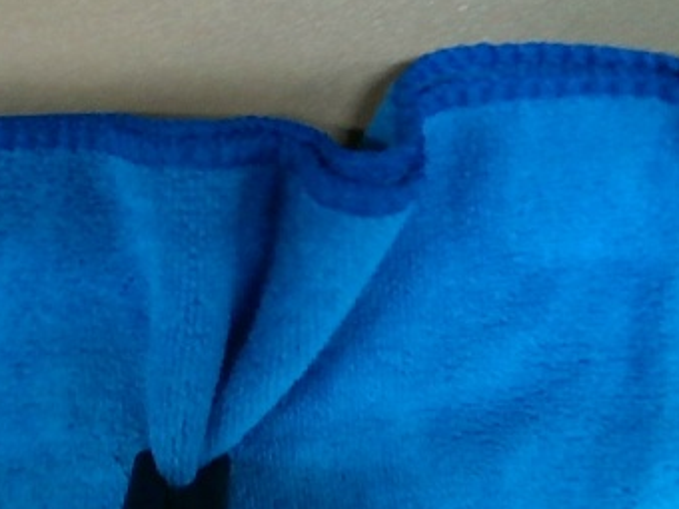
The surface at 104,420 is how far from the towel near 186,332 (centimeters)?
2.7 cm
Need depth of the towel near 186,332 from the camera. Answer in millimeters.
I'd estimate 140 mm.
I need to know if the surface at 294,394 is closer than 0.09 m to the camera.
no
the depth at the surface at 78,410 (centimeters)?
Somewhere near 14.7 cm.
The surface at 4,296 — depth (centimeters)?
Roughly 14.1 cm.
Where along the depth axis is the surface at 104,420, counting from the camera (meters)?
Roughly 0.148 m from the viewpoint.
